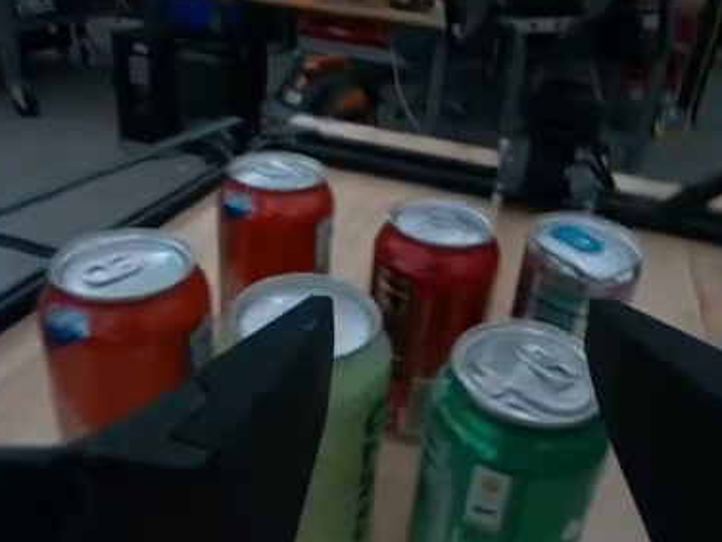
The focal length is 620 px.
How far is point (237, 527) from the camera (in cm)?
6.3
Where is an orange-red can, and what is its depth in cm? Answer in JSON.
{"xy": [125, 320], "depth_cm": 23.0}
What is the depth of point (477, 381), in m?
0.20
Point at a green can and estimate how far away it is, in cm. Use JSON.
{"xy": [513, 439], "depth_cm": 19.2}
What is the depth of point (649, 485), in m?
0.09
